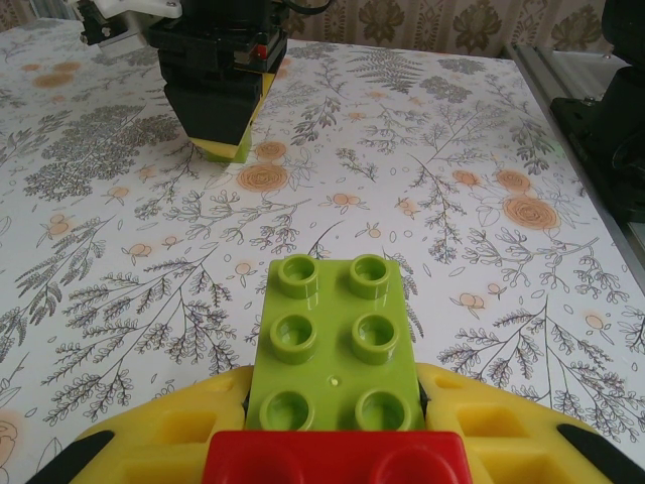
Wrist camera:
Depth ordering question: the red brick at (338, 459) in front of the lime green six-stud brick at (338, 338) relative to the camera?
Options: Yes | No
Yes

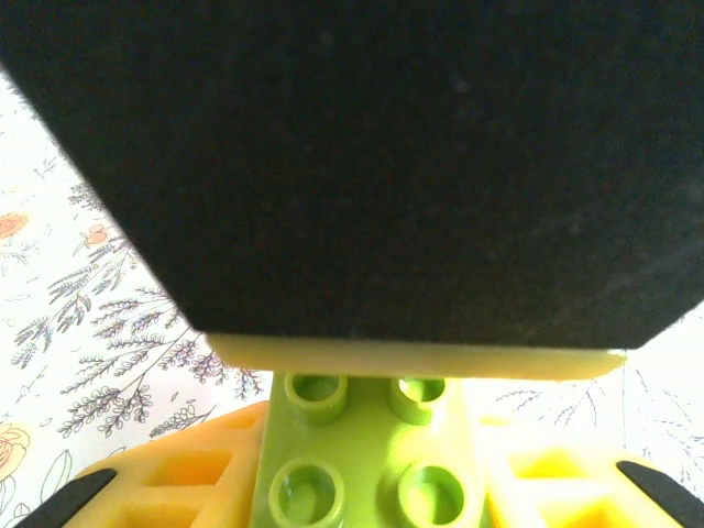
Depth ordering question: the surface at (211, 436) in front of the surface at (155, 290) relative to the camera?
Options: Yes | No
Yes

